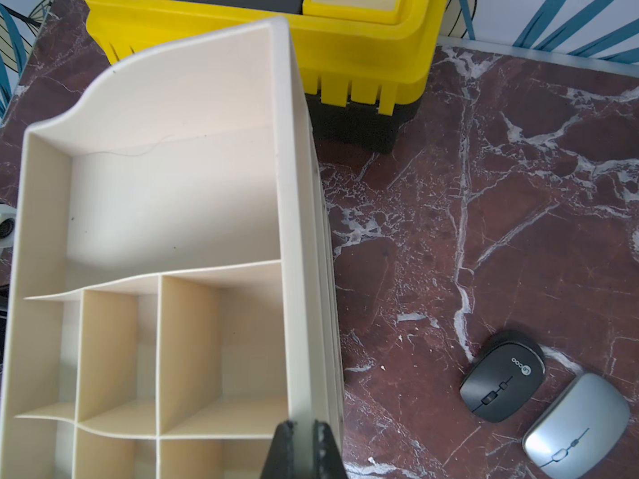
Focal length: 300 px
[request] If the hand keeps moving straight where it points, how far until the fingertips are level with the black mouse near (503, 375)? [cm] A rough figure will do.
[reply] 18
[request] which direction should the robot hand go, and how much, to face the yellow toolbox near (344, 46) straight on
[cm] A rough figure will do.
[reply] right: 3, then up: 13
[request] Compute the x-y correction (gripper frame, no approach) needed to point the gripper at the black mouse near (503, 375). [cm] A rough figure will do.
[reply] right: 21, then down: 16
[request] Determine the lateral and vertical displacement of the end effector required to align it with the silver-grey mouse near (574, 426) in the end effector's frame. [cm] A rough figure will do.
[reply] right: 28, then down: 19
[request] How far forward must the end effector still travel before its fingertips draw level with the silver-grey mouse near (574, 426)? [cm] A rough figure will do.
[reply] 15
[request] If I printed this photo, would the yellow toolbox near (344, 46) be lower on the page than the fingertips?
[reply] no
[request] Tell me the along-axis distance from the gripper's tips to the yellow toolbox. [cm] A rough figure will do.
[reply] 24
